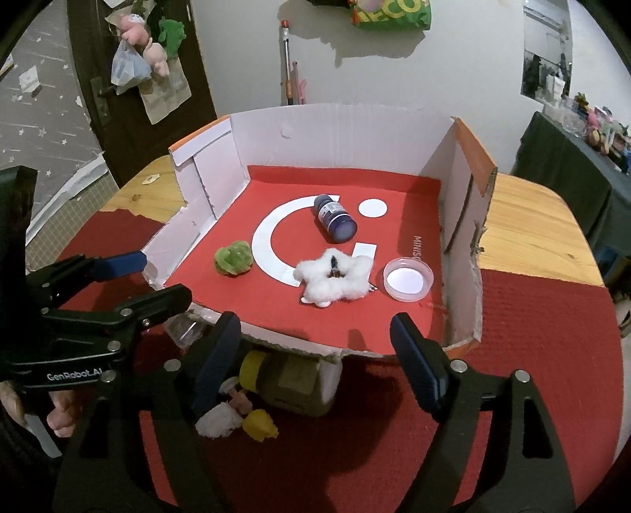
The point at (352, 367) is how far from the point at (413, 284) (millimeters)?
82 millimetres
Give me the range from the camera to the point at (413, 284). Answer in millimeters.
185 millimetres
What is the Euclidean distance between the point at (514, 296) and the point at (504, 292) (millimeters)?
12 millimetres
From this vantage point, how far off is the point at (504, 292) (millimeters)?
173 millimetres
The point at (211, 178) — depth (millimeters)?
270 millimetres
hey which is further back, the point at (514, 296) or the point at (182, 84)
the point at (182, 84)
